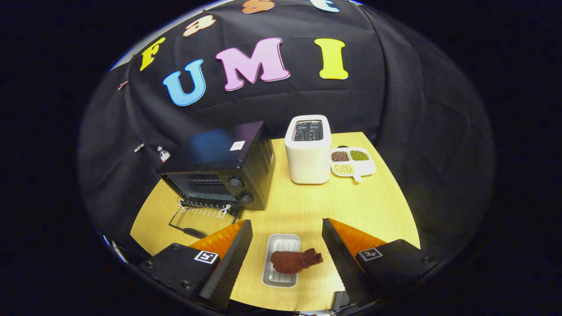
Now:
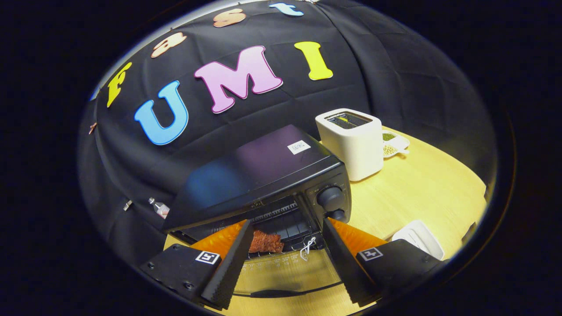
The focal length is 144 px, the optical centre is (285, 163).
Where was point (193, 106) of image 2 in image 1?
[211, 82]
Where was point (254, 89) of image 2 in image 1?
[262, 77]
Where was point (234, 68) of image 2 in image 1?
[249, 56]
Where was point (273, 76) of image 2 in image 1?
[282, 68]
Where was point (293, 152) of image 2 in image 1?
[231, 148]
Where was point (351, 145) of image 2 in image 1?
[292, 154]
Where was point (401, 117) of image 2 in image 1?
[407, 141]
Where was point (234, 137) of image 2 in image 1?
[237, 113]
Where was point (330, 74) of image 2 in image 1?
[344, 76]
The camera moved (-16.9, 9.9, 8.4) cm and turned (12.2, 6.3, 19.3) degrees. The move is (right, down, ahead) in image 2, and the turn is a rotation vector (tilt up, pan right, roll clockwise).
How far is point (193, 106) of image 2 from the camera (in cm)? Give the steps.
Same point in image 1: (211, 82)
Lens distortion: too large to triangulate
Depth by eye ≈ 52.4 cm
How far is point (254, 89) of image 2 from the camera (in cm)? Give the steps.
Same point in image 1: (262, 77)
Lens distortion: too large to triangulate
Depth by eye ≈ 56.9 cm
